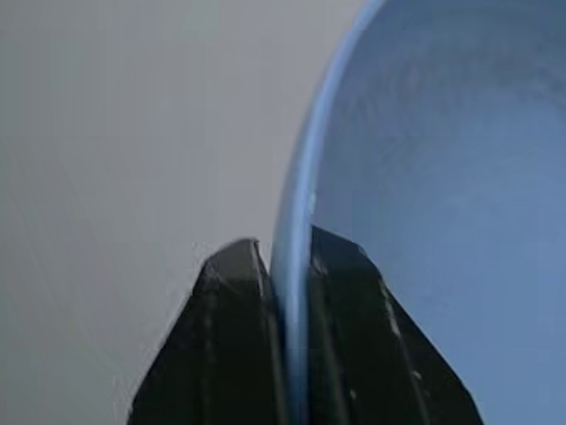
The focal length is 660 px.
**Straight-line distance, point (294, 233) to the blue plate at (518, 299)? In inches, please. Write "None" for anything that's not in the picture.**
approximately 3.5 inches

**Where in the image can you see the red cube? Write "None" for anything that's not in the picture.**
None

